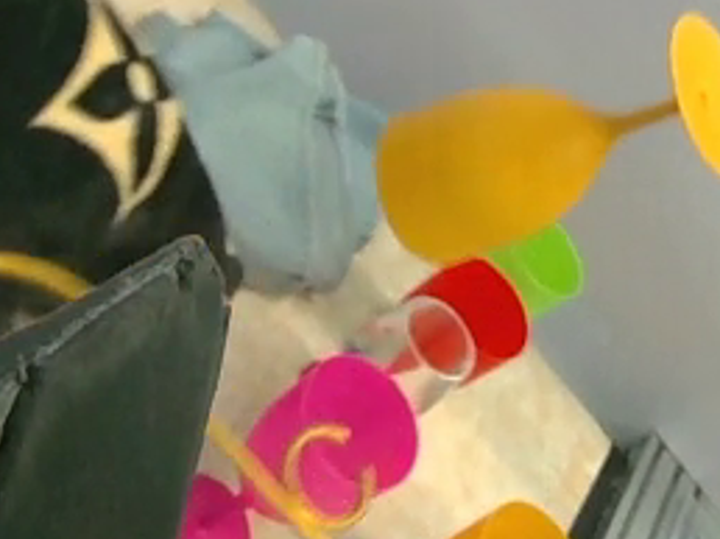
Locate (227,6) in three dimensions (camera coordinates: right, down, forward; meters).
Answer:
(-0.124, -0.248, 1.038)

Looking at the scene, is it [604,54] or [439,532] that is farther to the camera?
[604,54]

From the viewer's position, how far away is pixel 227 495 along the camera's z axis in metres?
0.767

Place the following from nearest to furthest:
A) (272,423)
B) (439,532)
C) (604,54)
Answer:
(272,423) → (439,532) → (604,54)

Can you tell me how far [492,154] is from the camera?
516 mm

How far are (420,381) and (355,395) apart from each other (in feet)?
0.149

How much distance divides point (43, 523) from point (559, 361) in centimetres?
103.3

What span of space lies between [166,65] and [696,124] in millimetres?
532

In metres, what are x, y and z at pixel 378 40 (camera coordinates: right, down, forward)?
(0.018, -0.230, 1.093)

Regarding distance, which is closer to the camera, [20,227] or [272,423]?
[20,227]

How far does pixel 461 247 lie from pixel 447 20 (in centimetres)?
55.0

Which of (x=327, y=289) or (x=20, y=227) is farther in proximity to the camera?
(x=327, y=289)

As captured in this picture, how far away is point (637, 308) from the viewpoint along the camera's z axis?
1.076 metres

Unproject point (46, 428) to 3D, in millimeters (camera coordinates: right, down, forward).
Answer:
(-28, 14, 105)

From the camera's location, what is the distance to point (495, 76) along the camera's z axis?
41.25 inches

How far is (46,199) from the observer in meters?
0.599

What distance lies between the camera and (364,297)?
0.953 metres

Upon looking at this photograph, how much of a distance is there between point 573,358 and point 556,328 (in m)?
0.035

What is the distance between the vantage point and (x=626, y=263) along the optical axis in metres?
1.062

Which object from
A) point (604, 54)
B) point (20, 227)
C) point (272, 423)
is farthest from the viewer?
point (604, 54)

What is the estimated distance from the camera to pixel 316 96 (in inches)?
37.94

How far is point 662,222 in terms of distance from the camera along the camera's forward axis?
102.5 centimetres

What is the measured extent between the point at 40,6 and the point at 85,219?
0.117 meters
